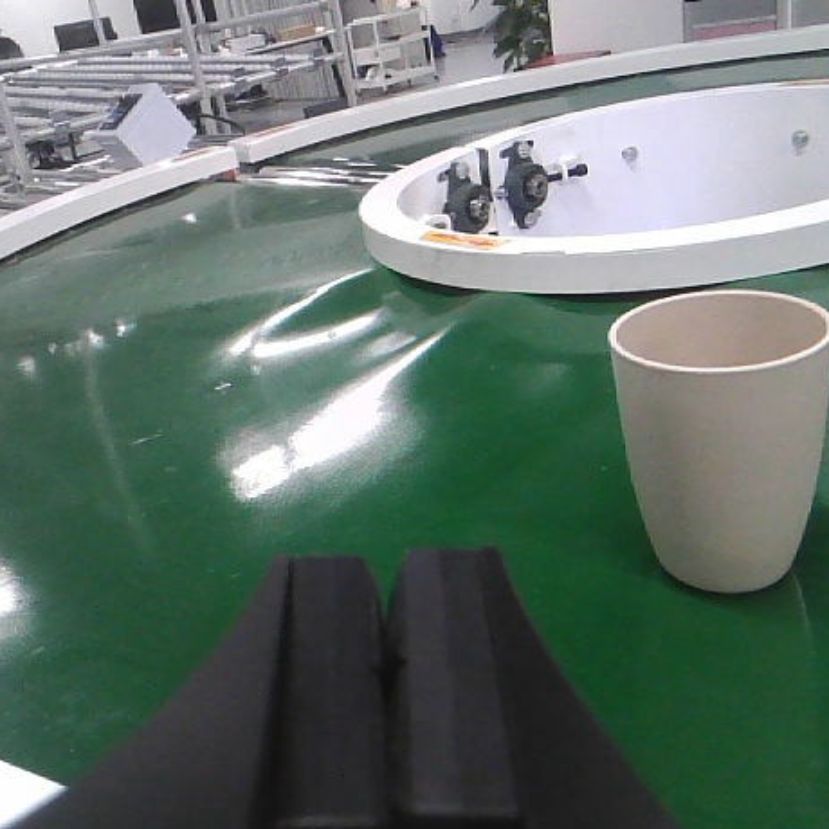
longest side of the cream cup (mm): 118
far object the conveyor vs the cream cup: conveyor
